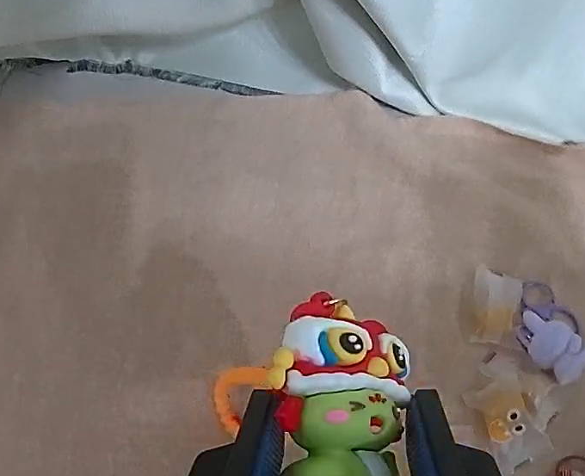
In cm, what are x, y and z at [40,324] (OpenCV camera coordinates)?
(-14.3, 4.7, 27.3)

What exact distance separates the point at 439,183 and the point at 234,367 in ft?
0.569

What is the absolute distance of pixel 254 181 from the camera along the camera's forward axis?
326 mm

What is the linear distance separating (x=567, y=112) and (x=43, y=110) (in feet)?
1.326

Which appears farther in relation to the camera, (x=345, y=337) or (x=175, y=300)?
(x=175, y=300)

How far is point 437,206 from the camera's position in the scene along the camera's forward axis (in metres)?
0.322

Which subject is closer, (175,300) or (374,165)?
(175,300)

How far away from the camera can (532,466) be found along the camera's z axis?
0.793 feet

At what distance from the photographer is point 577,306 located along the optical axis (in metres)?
0.290

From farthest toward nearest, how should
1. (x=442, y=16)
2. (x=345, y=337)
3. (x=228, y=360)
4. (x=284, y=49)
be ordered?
(x=284, y=49)
(x=442, y=16)
(x=228, y=360)
(x=345, y=337)

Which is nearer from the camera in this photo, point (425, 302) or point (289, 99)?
point (425, 302)

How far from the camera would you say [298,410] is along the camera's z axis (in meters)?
0.110

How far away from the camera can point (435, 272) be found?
0.982 ft

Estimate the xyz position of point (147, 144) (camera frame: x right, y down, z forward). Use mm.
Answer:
(-97, -62, 339)

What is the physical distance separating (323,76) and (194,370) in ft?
0.730

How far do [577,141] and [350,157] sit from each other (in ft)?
0.592

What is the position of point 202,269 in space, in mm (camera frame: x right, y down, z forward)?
(-51, 18, 295)

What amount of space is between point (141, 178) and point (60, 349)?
118 mm

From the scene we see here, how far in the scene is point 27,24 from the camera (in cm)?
31.1

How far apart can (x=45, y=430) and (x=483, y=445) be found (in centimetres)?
23.1

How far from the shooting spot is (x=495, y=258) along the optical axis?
1.001ft

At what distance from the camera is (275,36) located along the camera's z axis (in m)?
0.352

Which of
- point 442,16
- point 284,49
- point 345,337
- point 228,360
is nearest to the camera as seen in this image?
point 345,337
